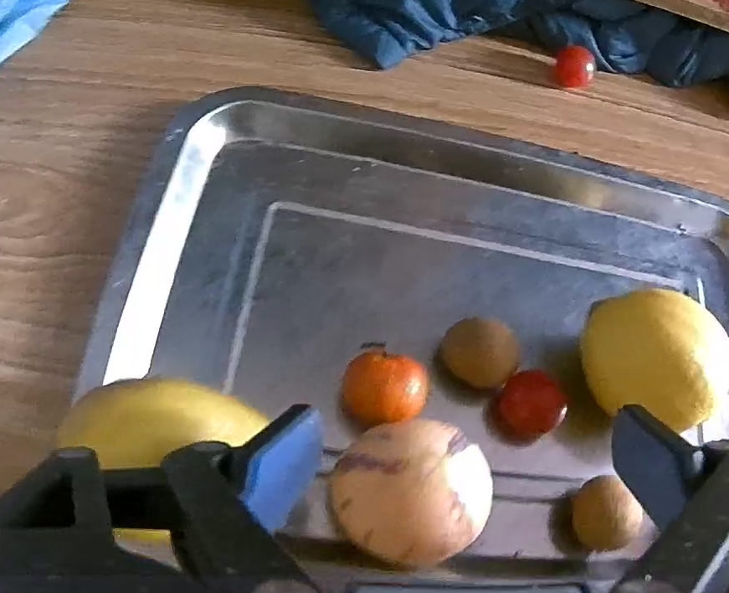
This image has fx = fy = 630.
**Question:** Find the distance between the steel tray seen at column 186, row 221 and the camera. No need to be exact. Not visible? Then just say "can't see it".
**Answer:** The steel tray seen at column 186, row 221 sits about 254 millimeters away.

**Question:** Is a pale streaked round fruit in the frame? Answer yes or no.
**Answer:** yes

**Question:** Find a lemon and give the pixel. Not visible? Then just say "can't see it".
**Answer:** column 659, row 359

